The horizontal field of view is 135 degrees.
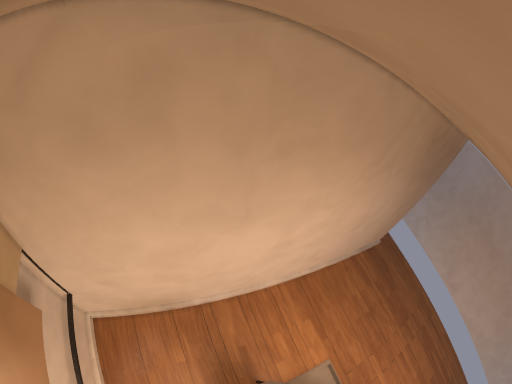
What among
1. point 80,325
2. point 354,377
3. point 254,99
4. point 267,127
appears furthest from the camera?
point 354,377

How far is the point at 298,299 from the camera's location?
9.643 ft

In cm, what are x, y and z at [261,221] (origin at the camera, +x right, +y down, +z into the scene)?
(3.9, 20.9, 152.7)

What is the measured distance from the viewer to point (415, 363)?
2.325 metres

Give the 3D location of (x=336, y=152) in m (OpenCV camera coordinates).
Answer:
(0.490, -0.240, 1.246)

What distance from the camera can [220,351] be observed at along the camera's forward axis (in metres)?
2.139

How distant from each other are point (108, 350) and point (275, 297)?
2394 mm

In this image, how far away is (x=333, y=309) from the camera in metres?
2.937

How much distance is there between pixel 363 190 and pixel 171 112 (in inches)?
68.20

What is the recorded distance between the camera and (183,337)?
2.133 metres

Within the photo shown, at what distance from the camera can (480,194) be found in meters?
3.154

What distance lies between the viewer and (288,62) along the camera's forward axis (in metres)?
0.715

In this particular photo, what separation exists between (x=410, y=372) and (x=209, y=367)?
11.515 feet

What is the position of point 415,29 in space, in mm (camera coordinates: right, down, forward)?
(124, -127, 102)

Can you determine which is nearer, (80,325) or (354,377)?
(80,325)

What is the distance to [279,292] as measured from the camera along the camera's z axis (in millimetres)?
2951

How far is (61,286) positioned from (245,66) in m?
2.173

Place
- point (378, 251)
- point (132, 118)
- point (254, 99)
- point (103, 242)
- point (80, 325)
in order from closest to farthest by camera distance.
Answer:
1. point (132, 118)
2. point (254, 99)
3. point (103, 242)
4. point (80, 325)
5. point (378, 251)

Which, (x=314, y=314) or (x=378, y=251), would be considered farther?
(x=378, y=251)

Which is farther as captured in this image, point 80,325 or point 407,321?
point 407,321

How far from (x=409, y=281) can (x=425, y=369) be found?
2.061 m

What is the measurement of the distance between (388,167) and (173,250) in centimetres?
189.8

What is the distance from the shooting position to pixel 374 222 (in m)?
2.873
